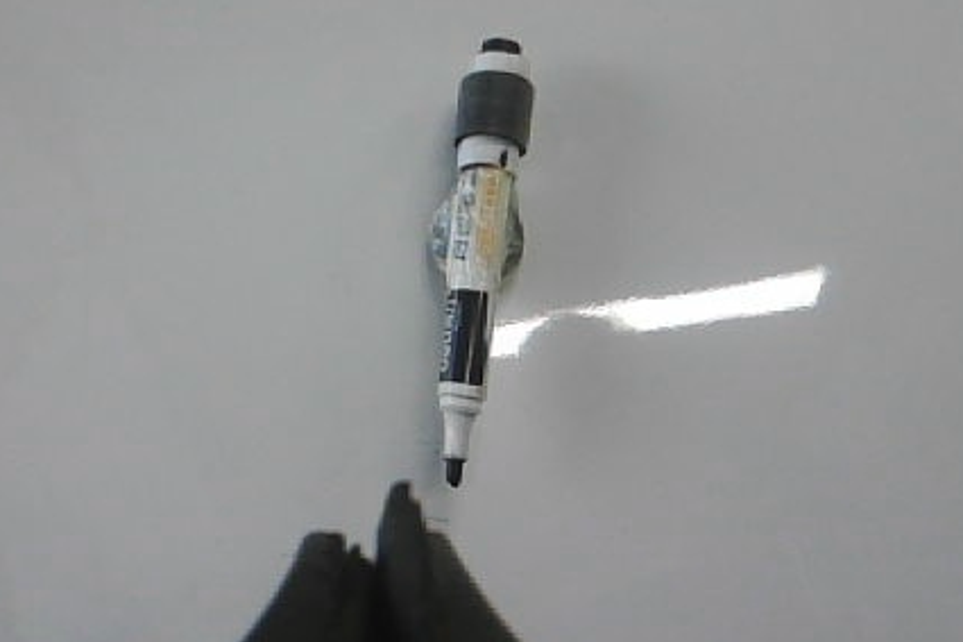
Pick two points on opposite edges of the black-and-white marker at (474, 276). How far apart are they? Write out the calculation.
True span: about 13.9 cm
Edges: (458, 484), (493, 37)
Span in the image = sqrt((493 - 458)^2 + (484 - 37)^2) = 448 px
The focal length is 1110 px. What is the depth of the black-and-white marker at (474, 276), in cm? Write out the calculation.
Depth = focal length * true span / span in the image = 1110 * 13.9 / 448 = 34.4 cm
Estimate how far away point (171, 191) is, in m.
0.367
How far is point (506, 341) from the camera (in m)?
0.361
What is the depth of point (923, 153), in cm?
36.5
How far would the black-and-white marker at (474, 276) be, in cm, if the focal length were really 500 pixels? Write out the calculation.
Depth = focal length * true span / span in the image = 500 * 13.9 / 448 = 15.5 cm
